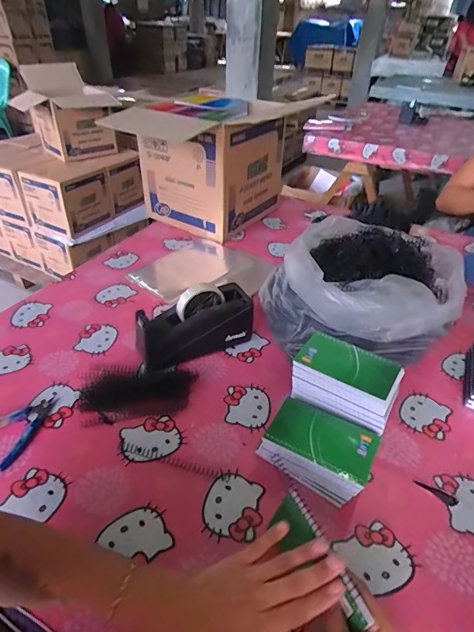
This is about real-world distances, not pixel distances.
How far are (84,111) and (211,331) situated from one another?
6.971 feet

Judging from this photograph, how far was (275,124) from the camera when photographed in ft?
3.45

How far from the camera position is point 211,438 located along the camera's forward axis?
57.0 cm

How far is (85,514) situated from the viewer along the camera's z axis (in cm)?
48.0

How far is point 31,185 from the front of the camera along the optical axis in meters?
2.05

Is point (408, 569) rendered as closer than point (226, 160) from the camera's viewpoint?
Yes

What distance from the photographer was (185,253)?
1.05 metres

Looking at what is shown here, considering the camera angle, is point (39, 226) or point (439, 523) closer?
point (439, 523)

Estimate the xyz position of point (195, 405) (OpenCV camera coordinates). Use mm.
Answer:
(-65, 142, 616)

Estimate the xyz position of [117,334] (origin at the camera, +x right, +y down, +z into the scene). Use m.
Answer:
(-0.226, 0.035, 0.736)

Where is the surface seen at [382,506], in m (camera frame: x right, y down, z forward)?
(0.187, 0.244, 0.500)

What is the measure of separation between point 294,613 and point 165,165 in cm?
101.0

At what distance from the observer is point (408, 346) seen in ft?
2.11

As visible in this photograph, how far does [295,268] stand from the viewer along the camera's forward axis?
0.64 m

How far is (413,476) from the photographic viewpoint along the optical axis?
1.748ft

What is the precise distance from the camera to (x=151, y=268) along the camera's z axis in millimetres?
1006

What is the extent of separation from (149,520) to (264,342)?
0.37m

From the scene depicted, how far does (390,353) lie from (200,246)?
60.6cm

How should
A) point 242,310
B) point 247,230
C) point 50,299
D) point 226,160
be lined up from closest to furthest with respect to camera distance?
point 242,310, point 50,299, point 226,160, point 247,230

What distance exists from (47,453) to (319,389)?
0.39 meters

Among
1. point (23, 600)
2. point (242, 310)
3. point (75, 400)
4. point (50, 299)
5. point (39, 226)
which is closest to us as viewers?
point (23, 600)

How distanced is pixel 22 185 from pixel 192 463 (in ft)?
6.87

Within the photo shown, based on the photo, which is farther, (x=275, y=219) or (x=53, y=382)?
(x=275, y=219)
